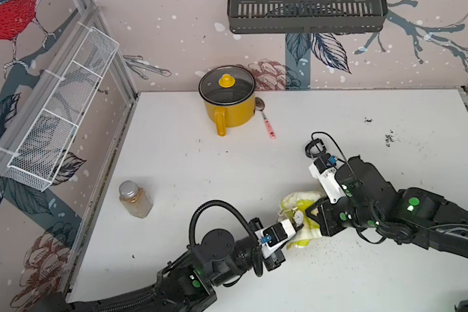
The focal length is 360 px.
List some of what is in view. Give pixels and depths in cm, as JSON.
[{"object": "pink handled spoon", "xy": [260, 103], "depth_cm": 118.5}, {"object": "small glass spice jar", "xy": [135, 198], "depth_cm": 88.1}, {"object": "yellow pot with lid", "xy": [228, 98], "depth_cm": 105.0}, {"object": "black hanging wire basket", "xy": [358, 5], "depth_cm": 95.3}]
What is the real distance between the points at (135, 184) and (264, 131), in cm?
40.7
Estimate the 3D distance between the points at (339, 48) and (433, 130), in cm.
39.6
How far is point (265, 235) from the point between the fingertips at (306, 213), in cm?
16.1
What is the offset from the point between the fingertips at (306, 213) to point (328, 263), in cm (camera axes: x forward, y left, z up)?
10.2, -5.9, -14.6
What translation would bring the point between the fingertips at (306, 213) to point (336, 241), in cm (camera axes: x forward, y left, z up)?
13.4, -8.4, -10.3
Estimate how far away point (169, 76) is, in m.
1.228
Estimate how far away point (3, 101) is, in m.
0.735
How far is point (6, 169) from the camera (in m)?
0.655
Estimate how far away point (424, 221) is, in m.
0.528
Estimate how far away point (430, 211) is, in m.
0.534
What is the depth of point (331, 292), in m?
0.833
